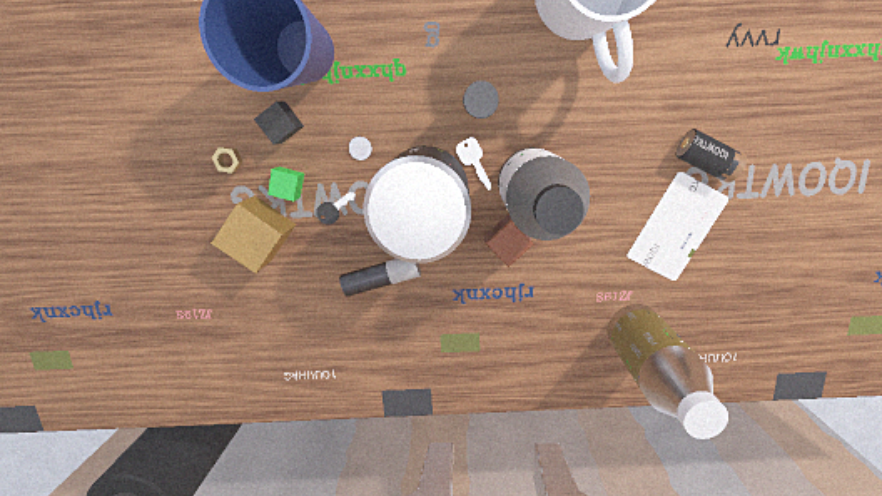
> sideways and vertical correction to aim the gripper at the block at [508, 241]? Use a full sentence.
To point right at the block at [508, 241], I need to shift 1.1 inches to the right and 0.4 inches up.
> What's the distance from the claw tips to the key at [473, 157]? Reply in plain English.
Straight-line range from the fingertips to the key at [473, 157]: 13.1 inches.
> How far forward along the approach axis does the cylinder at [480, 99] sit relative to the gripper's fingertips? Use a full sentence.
The forward offset of the cylinder at [480, 99] from the gripper's fingertips along the gripper's axis is 10.8 inches.
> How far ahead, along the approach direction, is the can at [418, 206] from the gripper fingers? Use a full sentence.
The can at [418, 206] lies ahead of the gripper tips, along the gripper axis, by 8.5 inches.
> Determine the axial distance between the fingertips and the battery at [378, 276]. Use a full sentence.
Measured along the approach axis, the fingertips are short of the battery at [378, 276] by 12.1 inches.
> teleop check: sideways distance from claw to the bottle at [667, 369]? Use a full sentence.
The left/right gap between the gripper fingers and the bottle at [667, 369] measures 5.5 inches to the right.
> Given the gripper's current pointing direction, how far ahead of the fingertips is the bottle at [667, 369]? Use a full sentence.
Ignoring sideways offset, the bottle at [667, 369] is ahead of the fingertips along the gripper's axis by 8.3 inches.
